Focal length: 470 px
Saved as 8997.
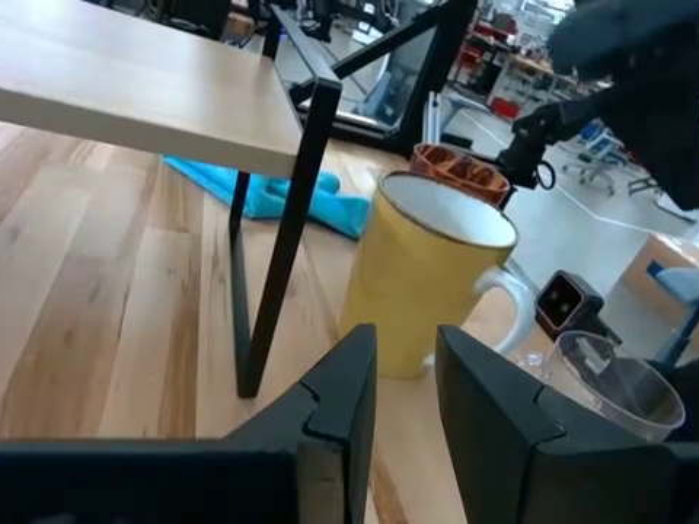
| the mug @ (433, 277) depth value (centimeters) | 27.6 |
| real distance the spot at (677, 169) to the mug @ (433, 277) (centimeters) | 13.4 |
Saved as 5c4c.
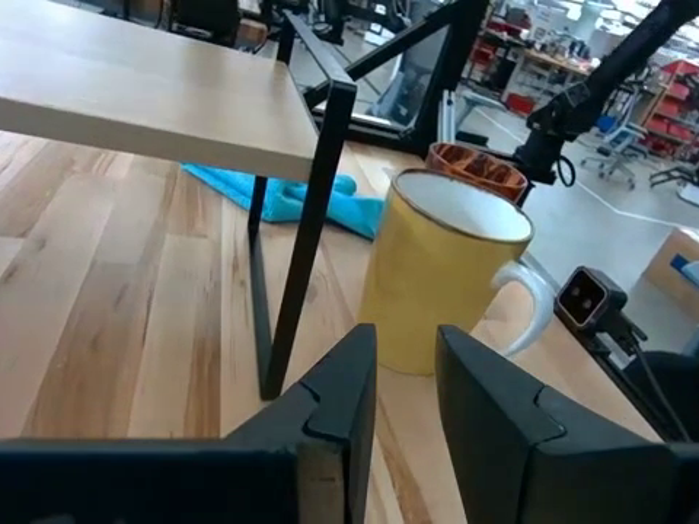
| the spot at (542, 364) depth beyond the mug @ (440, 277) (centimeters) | 10.2 |
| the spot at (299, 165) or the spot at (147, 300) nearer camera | spot at (299, 165) |
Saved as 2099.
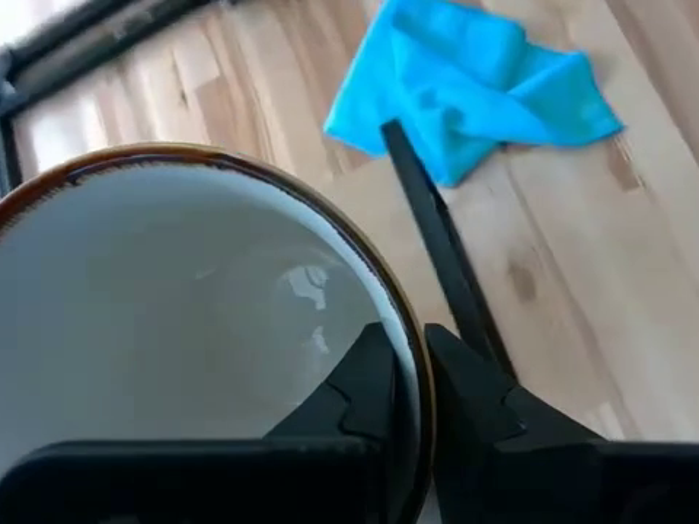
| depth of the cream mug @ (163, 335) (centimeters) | 13.0 |
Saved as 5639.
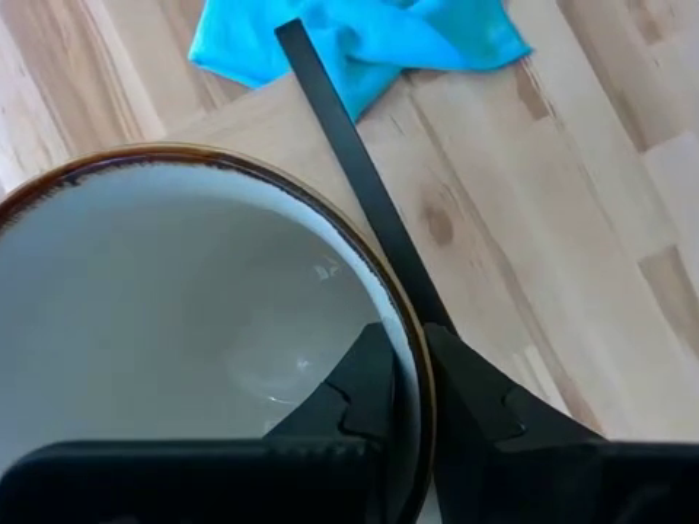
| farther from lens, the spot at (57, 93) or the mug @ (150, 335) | spot at (57, 93) |
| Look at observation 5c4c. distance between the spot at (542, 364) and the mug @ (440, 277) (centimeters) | 16.4 |
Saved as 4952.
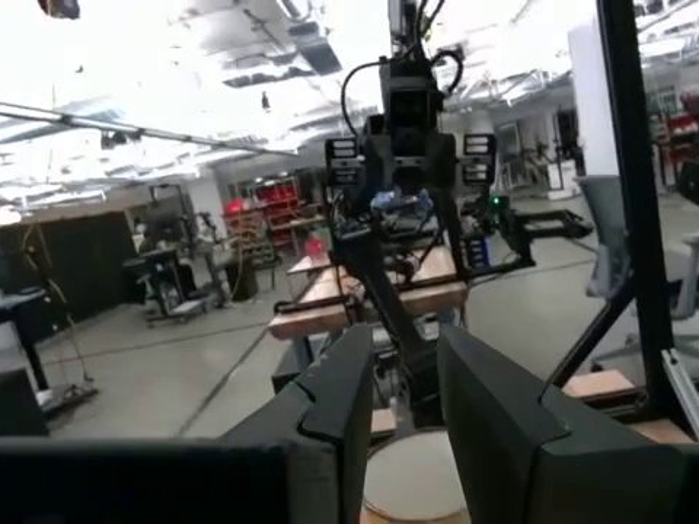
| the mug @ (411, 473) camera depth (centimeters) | 30.0 |
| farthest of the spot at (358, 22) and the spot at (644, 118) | spot at (358, 22) |
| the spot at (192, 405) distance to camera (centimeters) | 345.1 |
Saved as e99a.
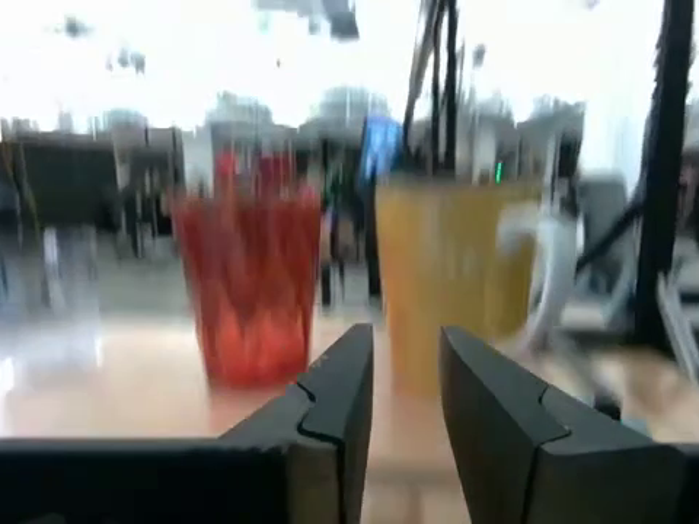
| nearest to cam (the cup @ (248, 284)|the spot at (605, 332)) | cup @ (248, 284) |
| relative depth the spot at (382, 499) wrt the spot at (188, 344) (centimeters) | -16.5 |
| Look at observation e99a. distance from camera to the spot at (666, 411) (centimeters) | 51.1 |
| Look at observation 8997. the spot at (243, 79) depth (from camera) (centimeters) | 27.8 |
